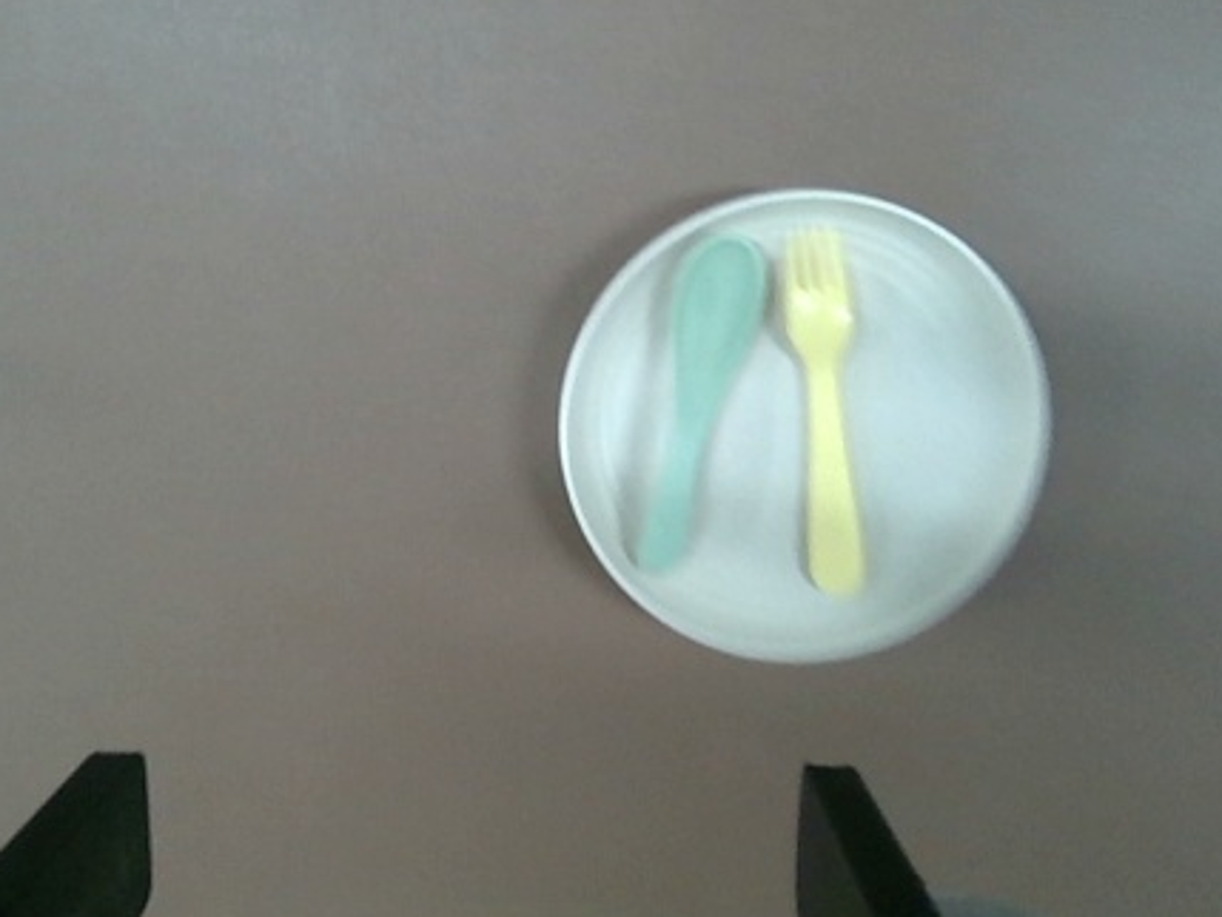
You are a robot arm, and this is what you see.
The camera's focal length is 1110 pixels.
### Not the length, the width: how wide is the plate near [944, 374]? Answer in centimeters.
20.6 cm

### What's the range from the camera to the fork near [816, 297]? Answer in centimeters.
45.9 cm

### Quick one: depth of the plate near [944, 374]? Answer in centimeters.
47.2 cm

